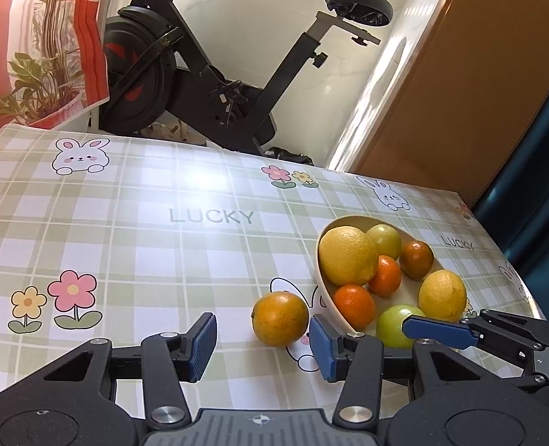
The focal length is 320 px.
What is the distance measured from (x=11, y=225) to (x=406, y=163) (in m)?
0.710

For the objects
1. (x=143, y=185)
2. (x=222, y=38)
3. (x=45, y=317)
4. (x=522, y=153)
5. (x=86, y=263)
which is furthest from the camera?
(x=222, y=38)

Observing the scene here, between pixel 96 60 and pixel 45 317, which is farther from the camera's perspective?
pixel 96 60

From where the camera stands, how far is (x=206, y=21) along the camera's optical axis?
108.0 centimetres

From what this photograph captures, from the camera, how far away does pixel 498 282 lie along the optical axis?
0.430 meters

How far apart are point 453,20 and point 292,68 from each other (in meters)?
0.517

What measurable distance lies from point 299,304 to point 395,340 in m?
0.093

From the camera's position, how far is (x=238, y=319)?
24.0 cm

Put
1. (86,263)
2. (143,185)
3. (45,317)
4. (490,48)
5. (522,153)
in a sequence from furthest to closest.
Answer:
1. (522,153)
2. (490,48)
3. (143,185)
4. (86,263)
5. (45,317)

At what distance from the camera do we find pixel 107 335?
0.190m

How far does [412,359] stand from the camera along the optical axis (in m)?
0.087

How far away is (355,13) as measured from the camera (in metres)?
0.725

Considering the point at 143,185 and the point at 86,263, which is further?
the point at 143,185

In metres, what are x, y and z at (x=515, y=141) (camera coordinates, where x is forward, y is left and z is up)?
(0.550, -0.541, 0.194)

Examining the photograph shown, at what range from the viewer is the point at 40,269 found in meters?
0.201

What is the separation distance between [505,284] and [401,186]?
264 mm

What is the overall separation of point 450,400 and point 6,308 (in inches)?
10.26

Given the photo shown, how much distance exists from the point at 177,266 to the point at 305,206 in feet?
0.600

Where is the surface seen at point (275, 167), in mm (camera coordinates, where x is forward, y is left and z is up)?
(437, -2, 77)

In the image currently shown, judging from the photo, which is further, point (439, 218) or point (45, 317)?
point (439, 218)

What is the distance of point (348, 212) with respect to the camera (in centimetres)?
41.3

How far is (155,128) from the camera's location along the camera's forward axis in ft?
3.899

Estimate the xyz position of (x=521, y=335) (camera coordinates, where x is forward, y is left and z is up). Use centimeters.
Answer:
(17.1, -18.3, -7.7)
